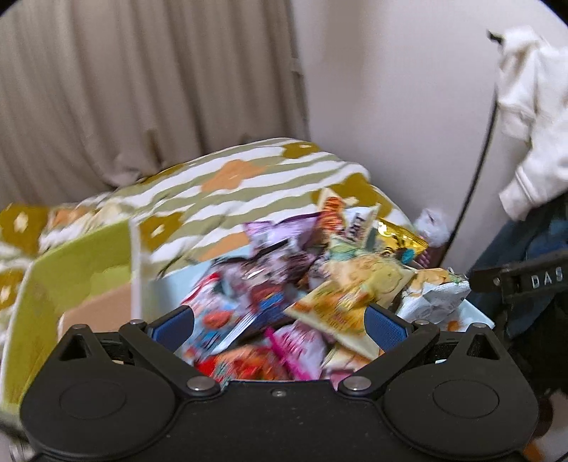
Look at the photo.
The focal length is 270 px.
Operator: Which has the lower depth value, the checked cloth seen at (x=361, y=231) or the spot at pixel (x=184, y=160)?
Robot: No checked cloth in view
Operator: Determine the additional camera distance of the spot at pixel (x=64, y=177) over the open yellow-green cardboard box seen at (x=71, y=284). Give it in cm.
Robot: ~71.6 centimetres
Operator: So how far away from us is the yellow bag seen at (x=355, y=295) in this picture in cm?
Robot: ~25.6 centimetres
